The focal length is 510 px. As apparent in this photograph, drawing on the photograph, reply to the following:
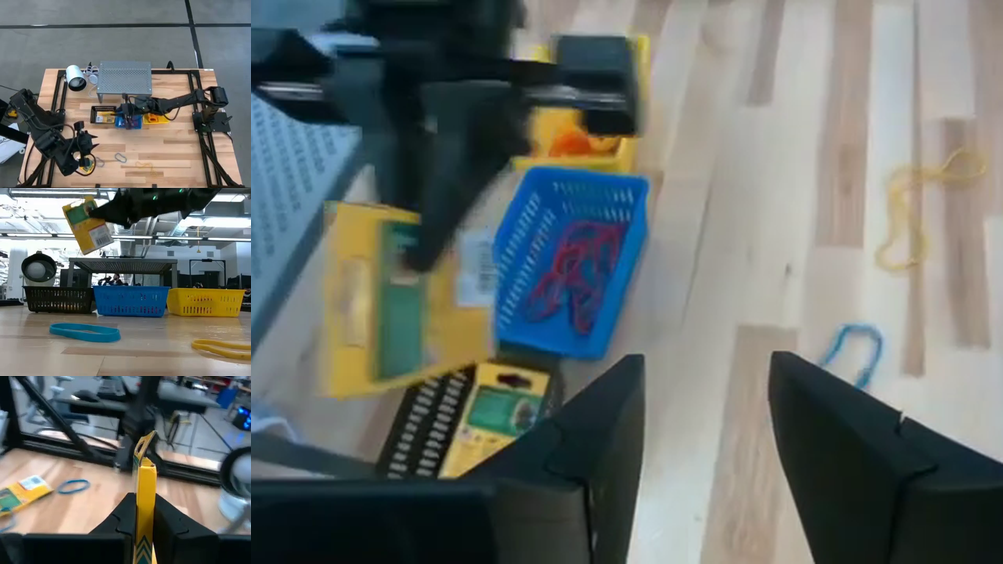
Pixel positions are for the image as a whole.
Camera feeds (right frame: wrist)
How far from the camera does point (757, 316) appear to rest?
38.7cm

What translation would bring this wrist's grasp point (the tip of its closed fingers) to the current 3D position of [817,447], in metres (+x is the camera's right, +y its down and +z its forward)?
(0.012, 0.006, -0.030)

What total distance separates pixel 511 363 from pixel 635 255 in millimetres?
132

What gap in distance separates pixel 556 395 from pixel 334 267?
8.93 inches

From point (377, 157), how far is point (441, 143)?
1.15 inches

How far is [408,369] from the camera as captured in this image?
0.715 feet

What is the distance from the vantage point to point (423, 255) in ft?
0.709

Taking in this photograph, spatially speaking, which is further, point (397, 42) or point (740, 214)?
point (740, 214)

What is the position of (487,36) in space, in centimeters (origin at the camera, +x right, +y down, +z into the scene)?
(-5.9, -10.6, 22.4)

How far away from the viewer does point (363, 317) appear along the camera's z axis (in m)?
0.192

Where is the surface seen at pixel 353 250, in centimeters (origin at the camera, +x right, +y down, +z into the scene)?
(-9.8, -1.2, 19.0)

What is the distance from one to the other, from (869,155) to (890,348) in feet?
0.581

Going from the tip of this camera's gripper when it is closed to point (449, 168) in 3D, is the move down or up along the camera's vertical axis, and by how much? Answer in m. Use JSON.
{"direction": "up", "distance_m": 0.067}

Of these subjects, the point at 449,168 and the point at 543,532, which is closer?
the point at 543,532

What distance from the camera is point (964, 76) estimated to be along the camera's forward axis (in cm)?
43.7

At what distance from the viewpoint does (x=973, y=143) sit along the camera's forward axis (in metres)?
0.404

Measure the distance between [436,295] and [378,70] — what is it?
0.313ft

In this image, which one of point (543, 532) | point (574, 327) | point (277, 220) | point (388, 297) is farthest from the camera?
point (574, 327)

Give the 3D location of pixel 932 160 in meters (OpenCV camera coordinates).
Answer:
(0.258, -0.102, 0.406)

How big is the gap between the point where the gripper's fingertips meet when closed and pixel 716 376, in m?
0.275

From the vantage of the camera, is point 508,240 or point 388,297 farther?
point 508,240

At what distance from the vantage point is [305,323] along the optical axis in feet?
1.666

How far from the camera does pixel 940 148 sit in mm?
410

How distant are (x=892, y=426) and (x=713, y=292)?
341 mm

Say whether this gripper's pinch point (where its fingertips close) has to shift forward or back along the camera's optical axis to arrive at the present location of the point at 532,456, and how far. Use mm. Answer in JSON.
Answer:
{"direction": "back", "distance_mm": 45}

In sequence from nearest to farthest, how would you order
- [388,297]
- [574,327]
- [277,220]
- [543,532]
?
1. [543,532]
2. [388,297]
3. [277,220]
4. [574,327]

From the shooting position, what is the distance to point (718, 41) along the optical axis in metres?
0.541
